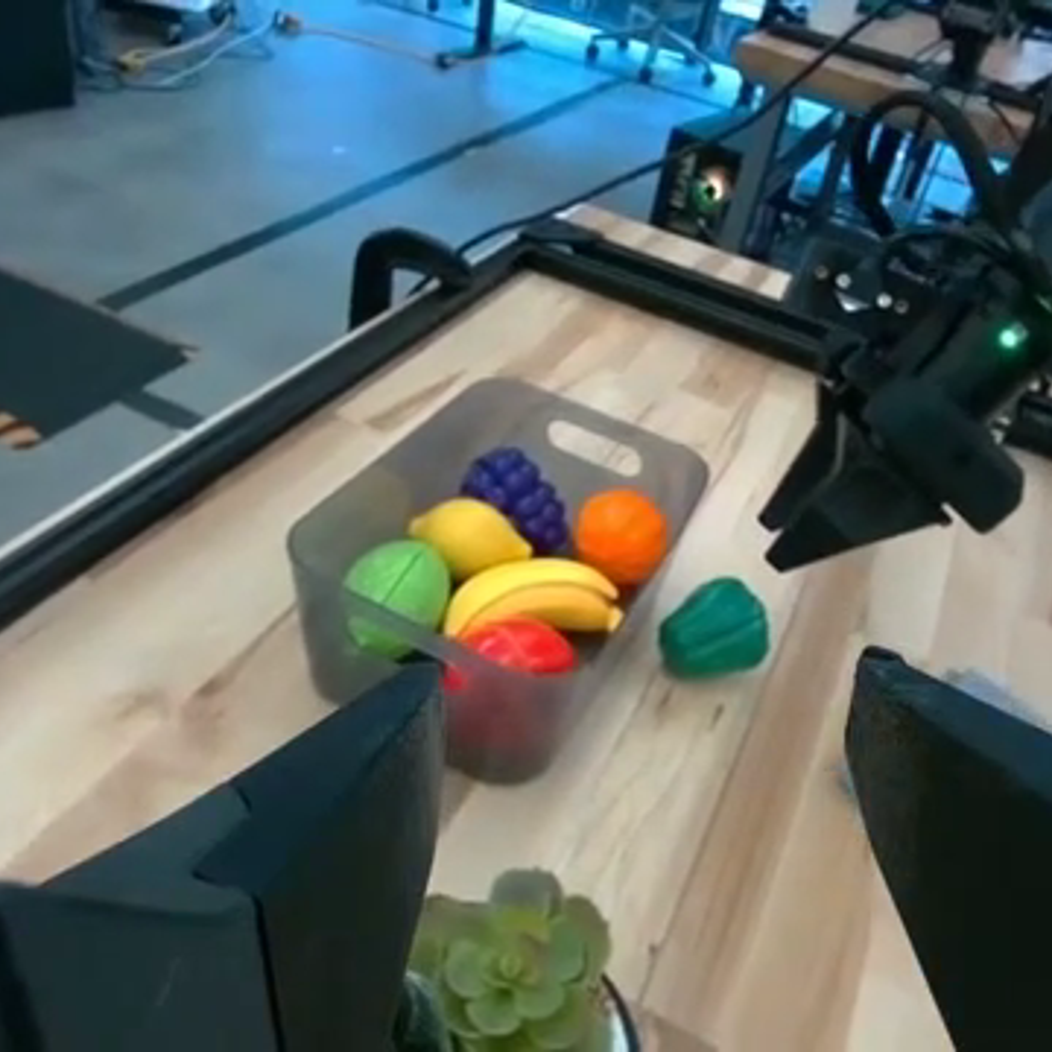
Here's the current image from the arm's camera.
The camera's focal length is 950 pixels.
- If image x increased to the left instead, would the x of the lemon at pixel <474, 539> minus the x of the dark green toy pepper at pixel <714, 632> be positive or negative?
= positive
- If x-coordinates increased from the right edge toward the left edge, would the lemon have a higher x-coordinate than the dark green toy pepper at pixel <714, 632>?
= yes
